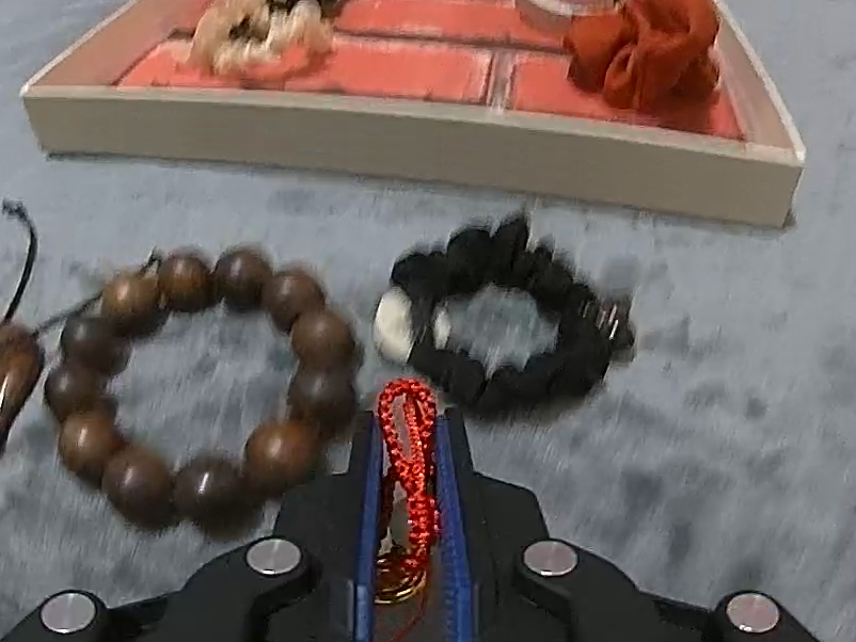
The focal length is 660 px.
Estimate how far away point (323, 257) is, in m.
0.224
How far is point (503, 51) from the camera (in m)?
0.339
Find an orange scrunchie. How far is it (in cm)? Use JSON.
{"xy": [646, 54], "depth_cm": 26.2}
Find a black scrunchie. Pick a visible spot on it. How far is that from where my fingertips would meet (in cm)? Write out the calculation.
Where the fingertips would meet: pixel (404, 451), depth ≈ 12.9 cm
Black scrunchie: pixel (592, 328), depth ≈ 18.4 cm
Forward = object depth - fingertip depth = 18.4 - 12.9 = 5.5 cm
Right of the fingertips ≈ 5.5 cm
Down from the fingertips ≈ -1.9 cm
Straight-line distance = sqrt(forward^2 + right^2 + down^2) = sqrt(5.5^2 + 5.5^2 + (-1.9)^2) = 8.0 cm
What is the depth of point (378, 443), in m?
0.106
